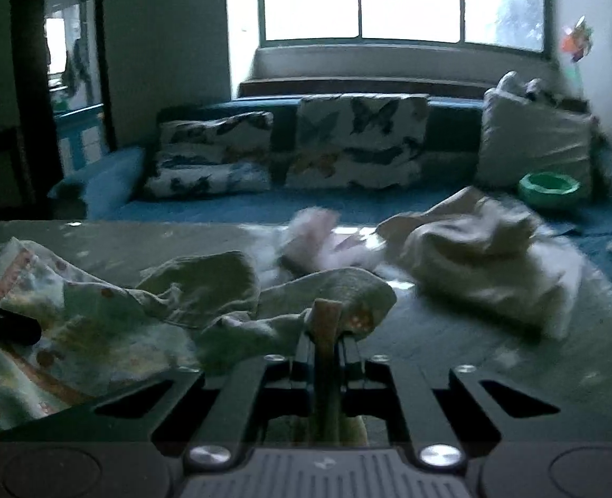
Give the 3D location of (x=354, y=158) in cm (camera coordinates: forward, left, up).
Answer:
(172.3, -21.3, 40.3)

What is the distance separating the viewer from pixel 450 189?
1.633 m

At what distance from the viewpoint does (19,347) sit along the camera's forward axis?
193 millimetres

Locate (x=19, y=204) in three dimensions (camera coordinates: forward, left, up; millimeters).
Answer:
(2362, 2152, 327)

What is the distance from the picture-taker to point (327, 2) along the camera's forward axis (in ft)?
7.428

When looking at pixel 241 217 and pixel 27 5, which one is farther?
pixel 27 5

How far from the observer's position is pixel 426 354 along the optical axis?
0.345 m

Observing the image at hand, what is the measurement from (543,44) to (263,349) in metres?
2.964

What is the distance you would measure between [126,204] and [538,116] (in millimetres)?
1970

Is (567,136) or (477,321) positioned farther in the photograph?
(567,136)

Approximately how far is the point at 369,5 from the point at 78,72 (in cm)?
297.9

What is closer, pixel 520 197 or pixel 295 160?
pixel 520 197

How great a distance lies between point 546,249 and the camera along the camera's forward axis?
18.66 inches

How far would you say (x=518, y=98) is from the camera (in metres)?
1.596

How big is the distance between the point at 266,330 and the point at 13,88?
2.924 meters

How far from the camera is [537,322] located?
352 millimetres

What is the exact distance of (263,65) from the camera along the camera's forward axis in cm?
234.1

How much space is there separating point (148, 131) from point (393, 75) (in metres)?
1.519

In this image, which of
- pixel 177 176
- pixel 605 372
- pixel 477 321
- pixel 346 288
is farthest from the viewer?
pixel 177 176

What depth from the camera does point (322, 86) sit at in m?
2.073

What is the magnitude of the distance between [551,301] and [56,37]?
4.373 meters

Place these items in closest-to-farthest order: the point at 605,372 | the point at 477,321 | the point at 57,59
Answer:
the point at 605,372 < the point at 477,321 < the point at 57,59

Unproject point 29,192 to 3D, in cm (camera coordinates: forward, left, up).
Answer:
(232.0, 201.7, 40.1)
